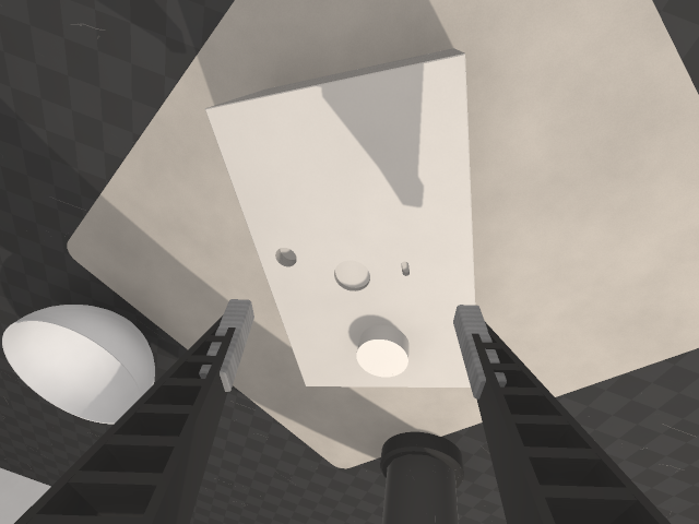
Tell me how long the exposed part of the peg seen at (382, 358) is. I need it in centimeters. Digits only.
1.3
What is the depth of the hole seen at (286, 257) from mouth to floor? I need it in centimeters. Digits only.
0.8
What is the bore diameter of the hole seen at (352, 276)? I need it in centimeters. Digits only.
2.1
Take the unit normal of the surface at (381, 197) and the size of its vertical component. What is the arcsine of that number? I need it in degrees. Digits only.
90
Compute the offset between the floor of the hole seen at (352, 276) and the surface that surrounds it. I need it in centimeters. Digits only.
0.3
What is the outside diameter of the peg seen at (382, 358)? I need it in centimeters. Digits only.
3.1
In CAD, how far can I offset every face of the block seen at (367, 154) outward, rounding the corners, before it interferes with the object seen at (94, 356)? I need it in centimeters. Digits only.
17.5
